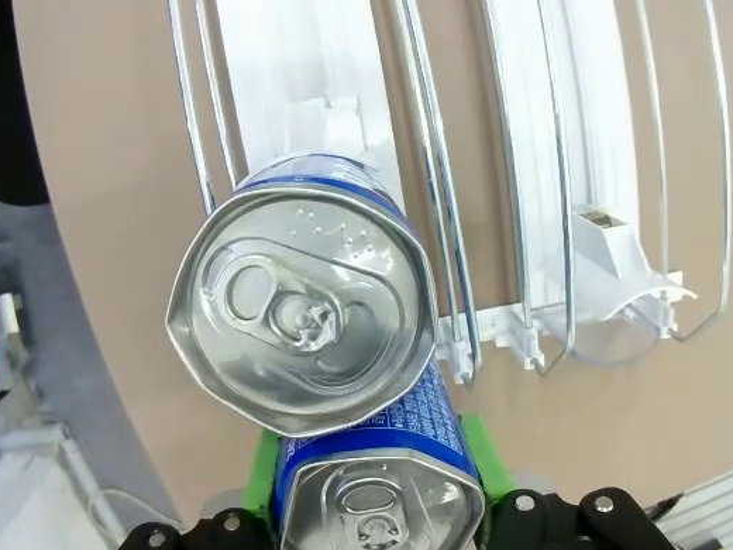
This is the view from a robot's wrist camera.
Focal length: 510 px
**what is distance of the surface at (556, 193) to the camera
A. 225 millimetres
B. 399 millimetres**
A. 225 millimetres

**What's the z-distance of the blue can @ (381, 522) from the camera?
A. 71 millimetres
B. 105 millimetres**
B. 105 millimetres

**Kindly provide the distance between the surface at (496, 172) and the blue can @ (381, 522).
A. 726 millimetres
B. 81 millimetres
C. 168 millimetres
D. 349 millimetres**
C. 168 millimetres

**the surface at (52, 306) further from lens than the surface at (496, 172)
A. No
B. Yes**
B. Yes

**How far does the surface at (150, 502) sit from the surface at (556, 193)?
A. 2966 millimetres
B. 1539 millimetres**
B. 1539 millimetres

